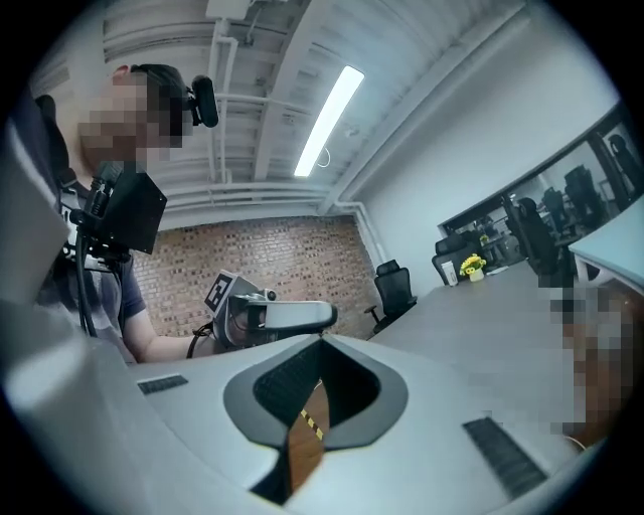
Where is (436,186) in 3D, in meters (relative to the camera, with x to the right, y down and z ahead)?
(1.527, -0.911, 1.612)

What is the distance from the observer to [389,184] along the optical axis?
2211 mm

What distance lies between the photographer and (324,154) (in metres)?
2.058

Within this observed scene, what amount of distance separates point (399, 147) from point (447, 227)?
4.621 feet

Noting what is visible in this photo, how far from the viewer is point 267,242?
6.775 feet

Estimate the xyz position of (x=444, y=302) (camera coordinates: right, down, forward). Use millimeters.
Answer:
(733, 276, 730)

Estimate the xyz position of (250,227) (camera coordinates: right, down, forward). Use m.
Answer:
(-0.995, -0.396, 2.025)

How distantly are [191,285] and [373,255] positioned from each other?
2.623 meters

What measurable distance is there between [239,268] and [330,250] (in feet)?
4.606

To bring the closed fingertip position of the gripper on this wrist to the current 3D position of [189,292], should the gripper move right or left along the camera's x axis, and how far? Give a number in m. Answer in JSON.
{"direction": "left", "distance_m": 1.491}

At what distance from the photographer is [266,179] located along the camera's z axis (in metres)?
2.087

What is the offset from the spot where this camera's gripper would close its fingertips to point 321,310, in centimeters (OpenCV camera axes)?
(0.8, 0.7, 5.4)

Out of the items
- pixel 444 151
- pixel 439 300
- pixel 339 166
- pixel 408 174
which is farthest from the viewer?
pixel 339 166

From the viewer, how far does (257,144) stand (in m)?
1.495

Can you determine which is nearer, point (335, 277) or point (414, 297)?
point (414, 297)

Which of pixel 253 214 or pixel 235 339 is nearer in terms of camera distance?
pixel 235 339

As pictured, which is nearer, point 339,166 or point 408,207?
point 408,207

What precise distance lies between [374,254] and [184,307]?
2.729 metres

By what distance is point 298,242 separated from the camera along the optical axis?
228.8cm

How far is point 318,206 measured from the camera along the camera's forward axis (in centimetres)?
263.2

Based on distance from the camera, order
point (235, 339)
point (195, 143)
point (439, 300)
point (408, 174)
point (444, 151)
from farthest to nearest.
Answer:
point (408, 174)
point (444, 151)
point (195, 143)
point (439, 300)
point (235, 339)

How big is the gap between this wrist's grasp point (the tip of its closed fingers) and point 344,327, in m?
2.268

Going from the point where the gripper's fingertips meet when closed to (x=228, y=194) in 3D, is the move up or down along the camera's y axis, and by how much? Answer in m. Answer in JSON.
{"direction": "up", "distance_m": 0.813}

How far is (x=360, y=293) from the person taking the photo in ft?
8.048

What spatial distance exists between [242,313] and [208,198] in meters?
1.996

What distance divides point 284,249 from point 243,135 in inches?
61.67

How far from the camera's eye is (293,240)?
7.417ft
